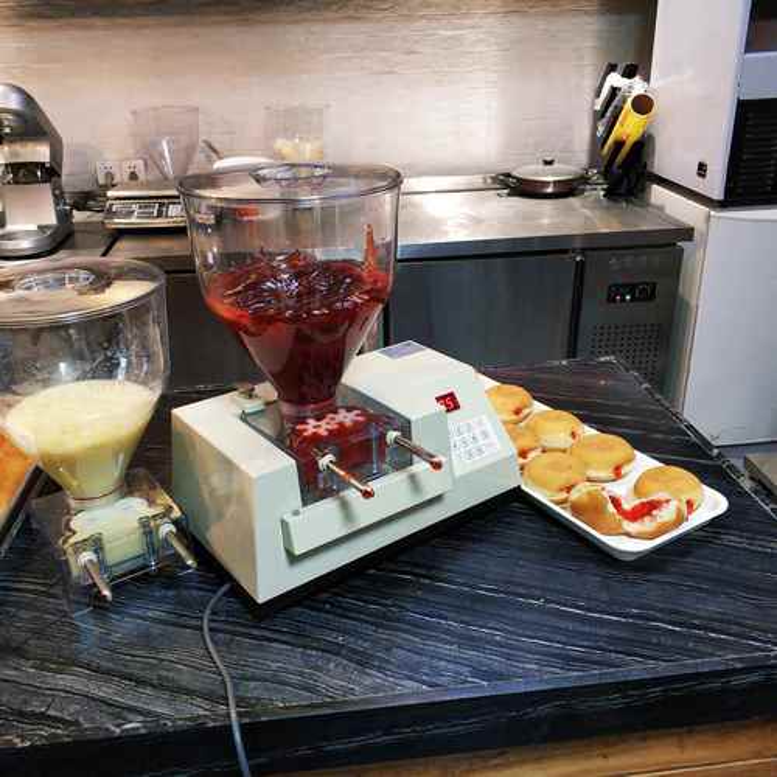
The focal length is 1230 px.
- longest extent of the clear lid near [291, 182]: 1.0ft
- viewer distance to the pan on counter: 11.8ft
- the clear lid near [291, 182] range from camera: 5.6ft
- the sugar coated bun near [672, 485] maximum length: 0.3ft
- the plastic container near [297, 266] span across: 0.8ft
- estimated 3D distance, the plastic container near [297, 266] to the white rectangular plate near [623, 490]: 1.9ft
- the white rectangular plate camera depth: 5.8ft
